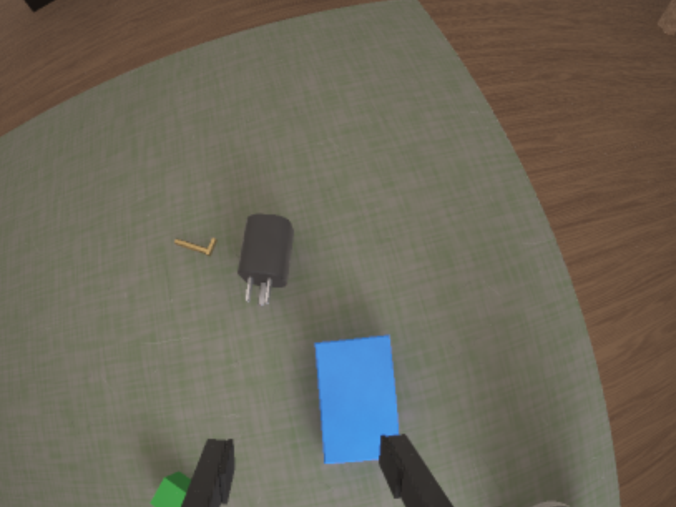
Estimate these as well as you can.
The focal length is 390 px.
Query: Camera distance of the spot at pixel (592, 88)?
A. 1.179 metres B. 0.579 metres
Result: A
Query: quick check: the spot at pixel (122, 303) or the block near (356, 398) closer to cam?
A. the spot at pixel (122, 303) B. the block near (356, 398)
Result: B
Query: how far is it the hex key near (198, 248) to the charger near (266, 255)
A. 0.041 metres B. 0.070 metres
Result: B
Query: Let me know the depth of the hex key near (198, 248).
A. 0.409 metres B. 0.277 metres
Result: B
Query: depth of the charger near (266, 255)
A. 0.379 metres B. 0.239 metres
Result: B
